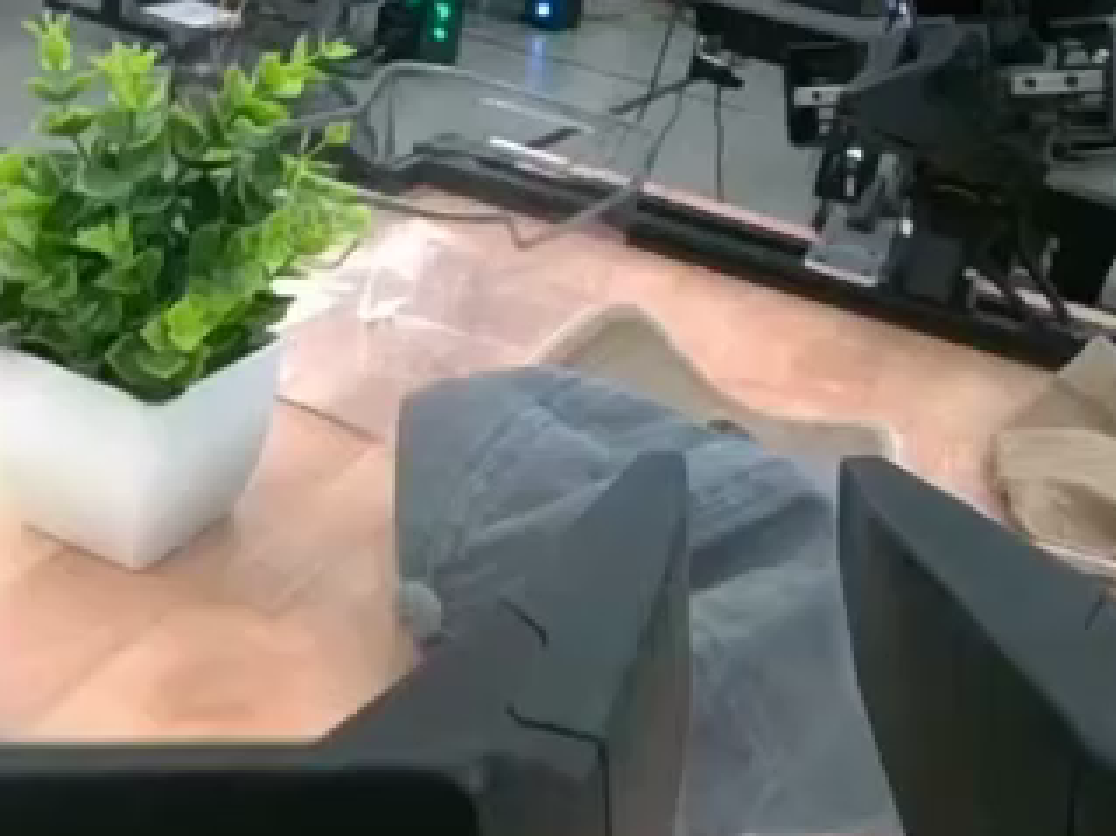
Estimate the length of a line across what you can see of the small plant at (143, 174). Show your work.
True span ≈ 9.6 cm
Edge pixels: (124, 387), (154, 56)
Span in the image = sqrt((154 - 124)^2 + (387 - 56)^2) = 332 px
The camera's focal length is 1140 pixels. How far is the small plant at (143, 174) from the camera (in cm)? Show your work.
Distance = focal length * true span / span in the image = 1140 * 9.6 / 332 = 33.0 cm
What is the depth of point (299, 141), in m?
0.367
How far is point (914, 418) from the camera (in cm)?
62.1
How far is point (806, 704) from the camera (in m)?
0.306
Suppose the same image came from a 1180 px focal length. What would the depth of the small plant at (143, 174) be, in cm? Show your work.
Distance = focal length * true span / span in the image = 1180 * 9.6 / 332 = 34.1 cm
